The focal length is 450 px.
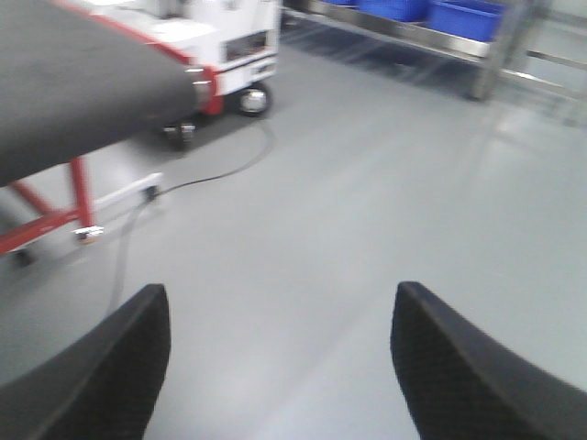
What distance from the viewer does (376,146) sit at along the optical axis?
7.367 ft

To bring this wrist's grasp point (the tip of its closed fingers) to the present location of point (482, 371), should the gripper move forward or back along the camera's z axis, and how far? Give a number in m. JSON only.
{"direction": "back", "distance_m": 0.043}

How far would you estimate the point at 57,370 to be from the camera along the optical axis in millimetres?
78

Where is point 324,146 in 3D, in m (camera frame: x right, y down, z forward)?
(0.200, -0.264, 2.202)

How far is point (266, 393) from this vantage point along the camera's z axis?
114.9cm

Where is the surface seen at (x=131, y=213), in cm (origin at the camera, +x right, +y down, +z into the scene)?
(-56.2, 4.8, 168.3)

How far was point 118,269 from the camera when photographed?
1.451m

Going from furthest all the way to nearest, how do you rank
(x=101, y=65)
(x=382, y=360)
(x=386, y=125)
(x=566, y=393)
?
(x=386, y=125)
(x=382, y=360)
(x=101, y=65)
(x=566, y=393)

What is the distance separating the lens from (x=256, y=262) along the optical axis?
1514 millimetres

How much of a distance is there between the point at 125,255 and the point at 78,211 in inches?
8.22

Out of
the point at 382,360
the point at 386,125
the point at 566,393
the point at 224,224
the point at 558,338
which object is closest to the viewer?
the point at 566,393

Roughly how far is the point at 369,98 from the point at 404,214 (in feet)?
3.691

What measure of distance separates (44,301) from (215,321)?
19.81 inches

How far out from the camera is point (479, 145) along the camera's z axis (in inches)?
92.20

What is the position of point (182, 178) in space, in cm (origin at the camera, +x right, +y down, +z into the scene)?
(-41.8, -9.2, 188.8)

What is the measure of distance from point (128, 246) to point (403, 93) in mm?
1970

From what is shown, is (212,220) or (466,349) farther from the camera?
(212,220)

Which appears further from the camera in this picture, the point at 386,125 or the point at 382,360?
the point at 386,125

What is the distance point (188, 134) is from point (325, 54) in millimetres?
1622

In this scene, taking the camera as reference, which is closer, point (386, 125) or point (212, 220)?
point (212, 220)

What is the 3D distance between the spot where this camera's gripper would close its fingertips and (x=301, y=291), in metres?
1.333

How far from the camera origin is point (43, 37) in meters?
0.875

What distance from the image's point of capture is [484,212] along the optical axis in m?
1.869

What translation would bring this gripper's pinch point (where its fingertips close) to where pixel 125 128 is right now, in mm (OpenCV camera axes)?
(-260, -148, 626)

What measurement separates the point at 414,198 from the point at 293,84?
48.65 inches

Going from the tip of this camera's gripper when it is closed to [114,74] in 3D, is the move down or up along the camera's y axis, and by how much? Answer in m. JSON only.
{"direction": "up", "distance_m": 0.245}

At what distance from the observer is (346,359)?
124.6 cm
